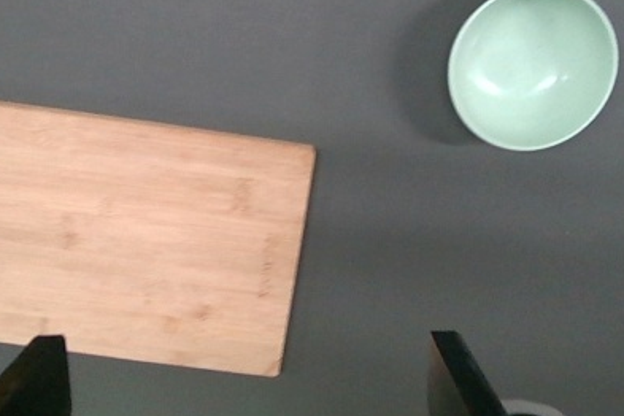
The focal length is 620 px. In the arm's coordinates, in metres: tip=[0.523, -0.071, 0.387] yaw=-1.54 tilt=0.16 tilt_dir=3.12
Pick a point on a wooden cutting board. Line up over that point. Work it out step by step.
Wooden cutting board: pixel (142, 240)
Going straight down, the gripper lands at: (280, 103)
Error right in the image ~ -0.130 m
Error up in the image ~ -0.124 m
Image right, in the arm's axes = (cos(yaw), sin(yaw)) = (cos(-1.54), sin(-1.54)) = (0.031, -1.000)
Image up, in the arm's axes = (-sin(yaw), cos(yaw)) = (1.000, 0.031)
Move = error right * image right + error up * image up = -0.130 * (0.031, -1.000) + (-0.124) * (1.000, 0.031) = (-0.128, 0.126) m
Target = tip + move = (0.523, -0.071) + (-0.128, 0.126) = (0.395, 0.055) m
Length of the move = sqrt((-0.128)**2 + 0.126**2) = 0.180 m
Lined up before moving (within 0.02 m)? 0.180 >= 0.02, so no
